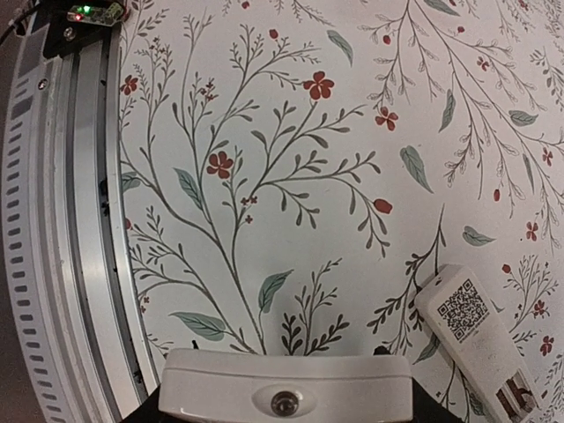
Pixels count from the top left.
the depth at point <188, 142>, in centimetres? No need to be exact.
17 cm
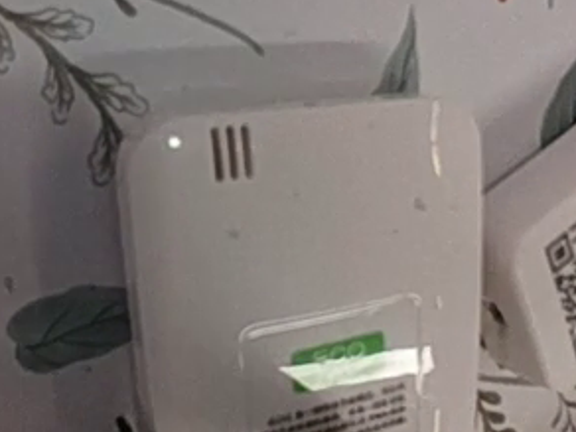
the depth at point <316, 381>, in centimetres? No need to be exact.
10 cm
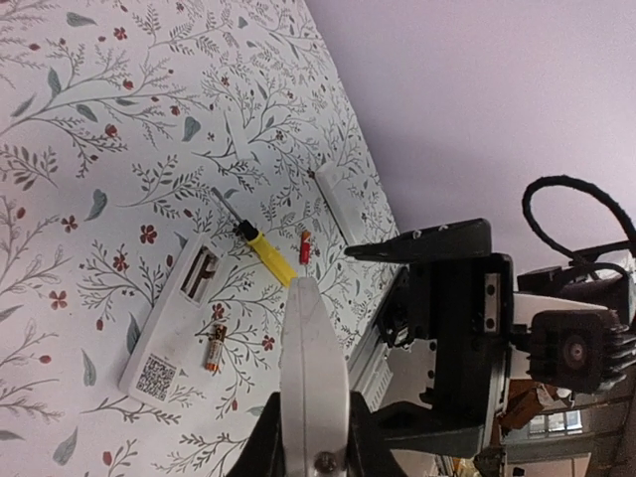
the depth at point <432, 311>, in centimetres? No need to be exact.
20 cm
